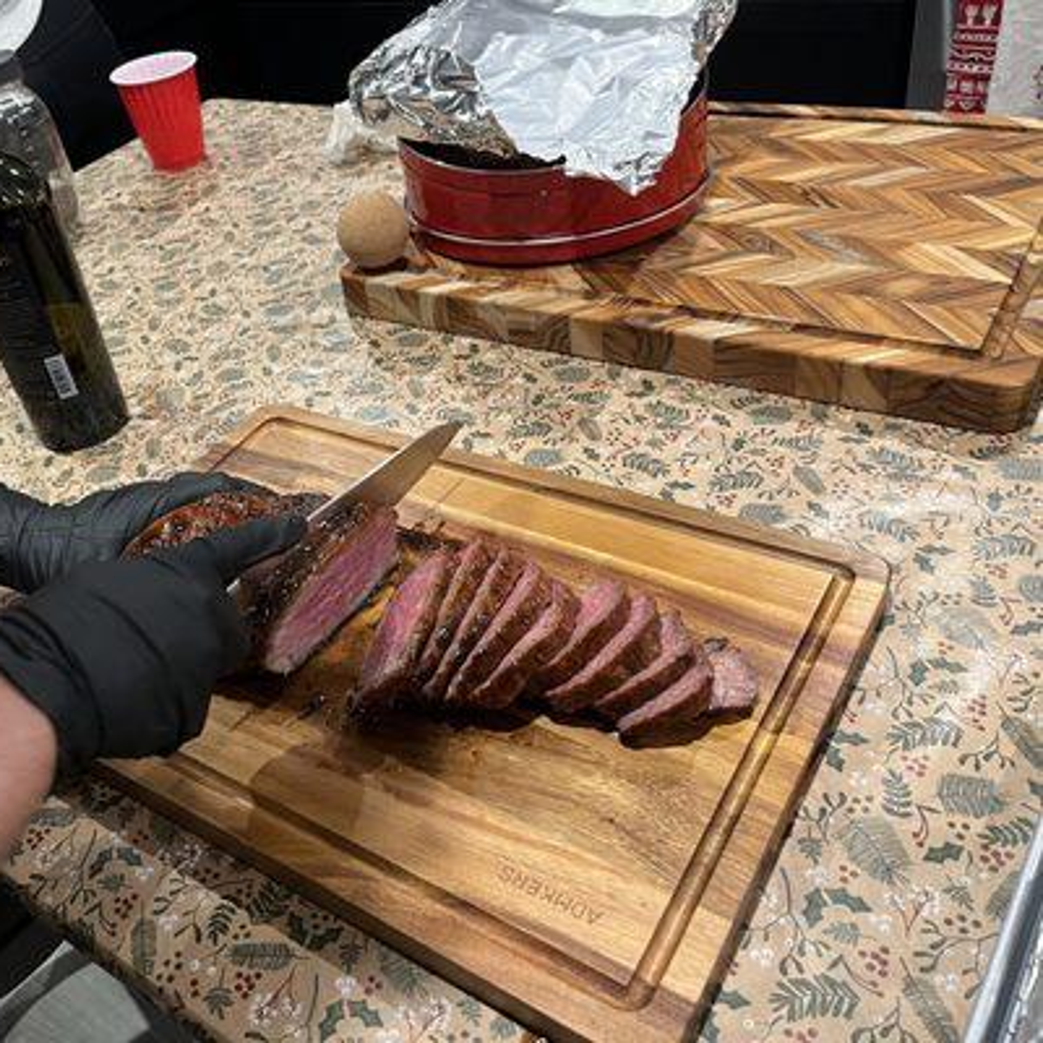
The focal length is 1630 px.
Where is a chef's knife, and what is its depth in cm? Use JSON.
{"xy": [387, 478], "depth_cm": 105.2}
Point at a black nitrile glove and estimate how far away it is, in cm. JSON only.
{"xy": [131, 642], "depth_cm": 90.6}
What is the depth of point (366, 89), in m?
1.325
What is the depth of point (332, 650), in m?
1.046
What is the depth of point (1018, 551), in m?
1.006
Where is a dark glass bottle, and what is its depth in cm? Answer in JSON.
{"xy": [16, 264], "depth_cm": 113.9}
